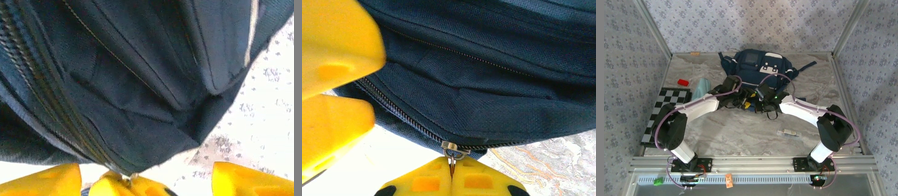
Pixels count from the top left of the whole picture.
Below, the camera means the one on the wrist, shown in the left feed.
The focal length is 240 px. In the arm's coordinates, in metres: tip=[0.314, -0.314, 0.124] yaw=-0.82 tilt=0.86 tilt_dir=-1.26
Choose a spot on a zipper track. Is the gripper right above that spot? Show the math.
Zipper track: at (22, 60)
Spot straight below the gripper: (109, 143)
Gap right in the picture ≈ -0.017 m
Gap up in the picture ≈ 0.050 m
Picture right, in the arm's axes = (cos(yaw), sin(yaw)) = (cos(-0.82), sin(-0.82)) = (0.682, -0.731)
Picture up, in the arm's axes = (-sin(yaw), cos(yaw)) = (0.731, 0.682)
Move = gap right × picture right + gap up × picture up = -0.017 × (0.682, -0.731) + 0.050 × (0.731, 0.682) = (0.025, 0.047) m
Goal = tip + move = (0.314, -0.314) + (0.025, 0.047) = (0.339, -0.267) m
Length of the move = √(0.025² + 0.047²) = 0.053 m
Lined up (within 0.02 m)? 0.053 ≥ 0.02, so no
